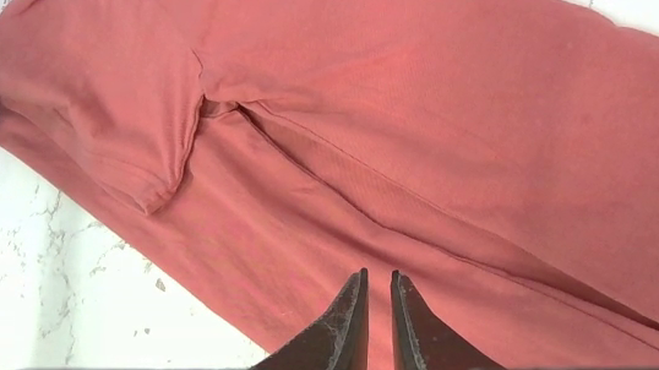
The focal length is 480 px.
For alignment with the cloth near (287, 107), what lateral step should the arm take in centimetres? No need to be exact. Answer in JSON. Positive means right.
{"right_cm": -6}
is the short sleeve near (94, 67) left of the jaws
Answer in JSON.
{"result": true}
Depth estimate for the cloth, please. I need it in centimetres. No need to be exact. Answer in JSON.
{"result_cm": 29}
